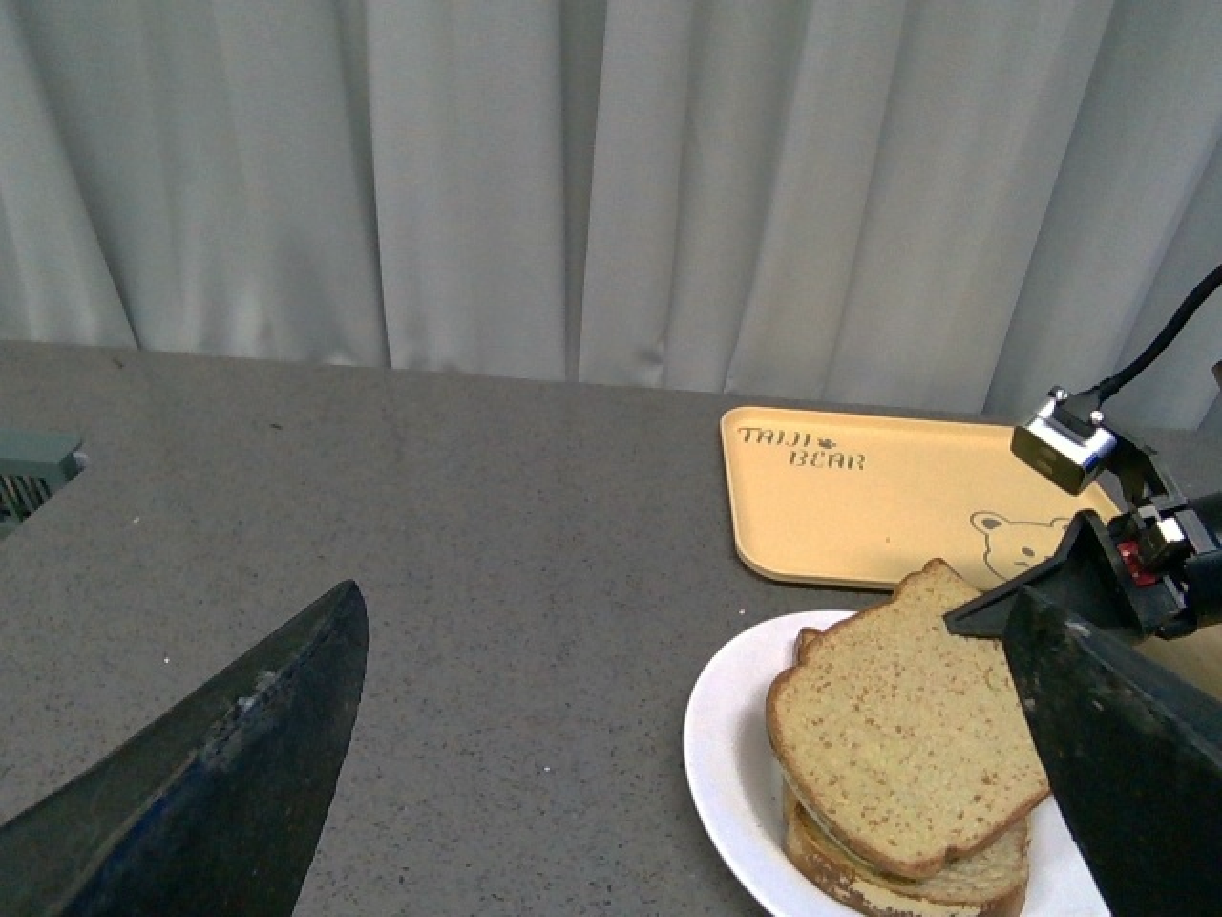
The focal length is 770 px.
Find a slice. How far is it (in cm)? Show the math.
Position in the image: (898, 726)
Edge pixels: (840, 623), (984, 846)
Size in the image = √((984 − 840)² + (846 − 623)²) = 265 px
Physical size ≈ 11.5 cm
Distance from the camera = focal length × physical size ÷ size in the image = 770 × 11.5 ÷ 265 = 33.4 cm
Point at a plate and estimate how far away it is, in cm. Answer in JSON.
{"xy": [728, 755], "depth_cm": 37.2}
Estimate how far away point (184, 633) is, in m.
0.452
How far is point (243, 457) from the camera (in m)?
0.614
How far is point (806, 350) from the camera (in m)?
0.723
